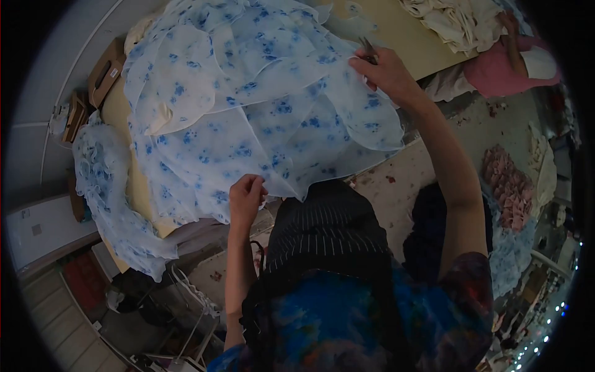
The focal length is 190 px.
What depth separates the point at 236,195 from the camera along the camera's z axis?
0.374 metres

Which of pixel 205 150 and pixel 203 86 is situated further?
pixel 205 150

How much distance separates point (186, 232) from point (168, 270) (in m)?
1.116

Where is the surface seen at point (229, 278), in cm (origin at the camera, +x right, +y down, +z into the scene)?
(-14.3, 18.4, 36.3)

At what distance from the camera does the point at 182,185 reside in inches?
19.61

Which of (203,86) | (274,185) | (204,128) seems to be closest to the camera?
(203,86)

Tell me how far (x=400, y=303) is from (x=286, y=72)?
0.397 m

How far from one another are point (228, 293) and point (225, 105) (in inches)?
16.66

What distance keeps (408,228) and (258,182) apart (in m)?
1.373

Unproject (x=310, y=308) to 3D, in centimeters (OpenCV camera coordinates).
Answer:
(1.7, 13.8, 19.8)

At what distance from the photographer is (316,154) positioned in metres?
0.557

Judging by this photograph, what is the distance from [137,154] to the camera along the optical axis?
45.5 centimetres

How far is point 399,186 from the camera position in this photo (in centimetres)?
126.8

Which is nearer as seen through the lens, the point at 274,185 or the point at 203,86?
the point at 203,86

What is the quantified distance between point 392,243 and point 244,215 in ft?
4.521

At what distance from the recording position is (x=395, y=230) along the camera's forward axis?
4.375ft

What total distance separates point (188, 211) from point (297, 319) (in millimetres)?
510

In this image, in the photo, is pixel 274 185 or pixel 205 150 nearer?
pixel 205 150

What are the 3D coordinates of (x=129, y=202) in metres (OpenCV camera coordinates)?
(-0.743, 0.040, 0.611)

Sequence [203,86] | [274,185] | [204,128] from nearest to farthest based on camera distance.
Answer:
1. [203,86]
2. [204,128]
3. [274,185]

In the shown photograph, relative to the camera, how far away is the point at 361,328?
0.157 meters

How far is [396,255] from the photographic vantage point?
1.398 m

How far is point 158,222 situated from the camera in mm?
626
